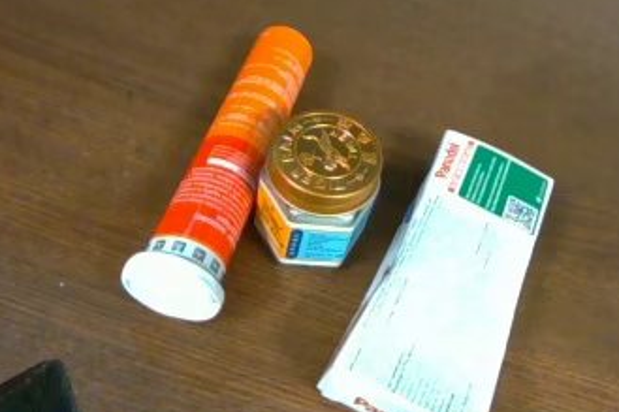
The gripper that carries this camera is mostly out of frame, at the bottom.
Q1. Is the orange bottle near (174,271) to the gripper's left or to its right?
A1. Left, as far as I can tell.

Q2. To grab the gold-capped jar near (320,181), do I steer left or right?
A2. Looks like left.

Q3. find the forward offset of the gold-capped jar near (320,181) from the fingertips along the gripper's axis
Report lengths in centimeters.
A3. Around 11.2 cm to go.

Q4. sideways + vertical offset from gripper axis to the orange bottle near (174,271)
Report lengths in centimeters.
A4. Shift 6.6 cm left and 4.2 cm down.

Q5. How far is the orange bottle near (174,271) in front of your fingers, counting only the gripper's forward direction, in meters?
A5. 0.092 m forward.

